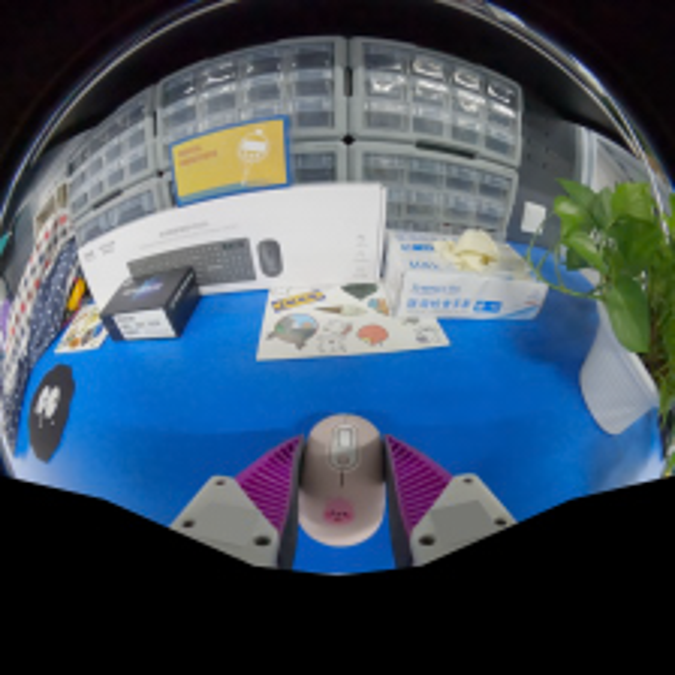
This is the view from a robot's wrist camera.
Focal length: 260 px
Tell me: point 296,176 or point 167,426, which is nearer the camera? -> point 167,426
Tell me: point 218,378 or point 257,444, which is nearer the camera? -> point 257,444
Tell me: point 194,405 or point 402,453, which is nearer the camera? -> point 402,453
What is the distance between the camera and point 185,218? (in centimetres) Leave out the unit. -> 27.7
